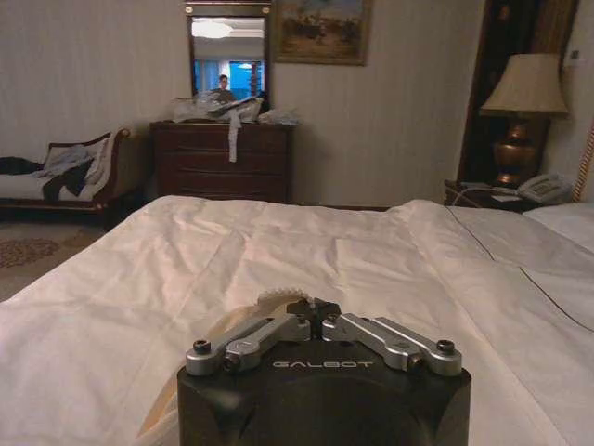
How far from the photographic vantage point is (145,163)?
3.308m

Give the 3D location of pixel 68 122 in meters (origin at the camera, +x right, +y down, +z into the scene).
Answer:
(-2.181, -1.001, 3.499)

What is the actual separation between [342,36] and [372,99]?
60.6cm

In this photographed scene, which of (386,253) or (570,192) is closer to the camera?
(386,253)

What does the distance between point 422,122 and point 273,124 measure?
1453 mm

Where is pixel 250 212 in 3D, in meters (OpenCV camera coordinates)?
(-0.176, -0.053, 1.504)

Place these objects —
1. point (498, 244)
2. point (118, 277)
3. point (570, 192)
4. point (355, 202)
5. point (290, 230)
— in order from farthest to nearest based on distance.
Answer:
point (355, 202) → point (570, 192) → point (290, 230) → point (498, 244) → point (118, 277)

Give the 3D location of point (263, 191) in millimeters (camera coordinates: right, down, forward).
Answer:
(-254, -287, 3130)

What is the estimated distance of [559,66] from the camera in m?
2.117

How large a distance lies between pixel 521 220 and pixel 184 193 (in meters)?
2.568

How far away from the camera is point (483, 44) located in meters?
3.060

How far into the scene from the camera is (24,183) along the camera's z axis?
2.984 m

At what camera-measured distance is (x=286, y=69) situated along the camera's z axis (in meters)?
3.284

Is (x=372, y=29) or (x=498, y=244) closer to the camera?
(x=498, y=244)

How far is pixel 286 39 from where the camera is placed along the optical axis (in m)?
3.203

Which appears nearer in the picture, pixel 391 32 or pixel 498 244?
pixel 498 244

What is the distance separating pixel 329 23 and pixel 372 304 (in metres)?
3.029

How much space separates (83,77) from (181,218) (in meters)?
2.821

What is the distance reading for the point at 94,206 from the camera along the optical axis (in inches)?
115.34

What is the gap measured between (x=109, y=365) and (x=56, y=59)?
3739 mm

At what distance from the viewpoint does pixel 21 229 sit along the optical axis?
3.057 meters

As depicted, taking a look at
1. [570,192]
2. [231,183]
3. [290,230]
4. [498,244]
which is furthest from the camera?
[231,183]

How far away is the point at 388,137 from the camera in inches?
135.93
